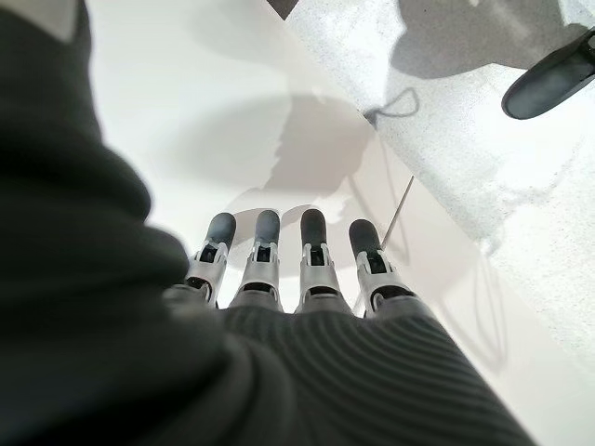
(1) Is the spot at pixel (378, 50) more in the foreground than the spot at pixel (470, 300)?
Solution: nope
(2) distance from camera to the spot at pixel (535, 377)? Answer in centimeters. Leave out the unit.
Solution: 29.2
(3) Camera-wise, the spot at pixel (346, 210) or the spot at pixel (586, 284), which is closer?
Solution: spot at pixel (346, 210)
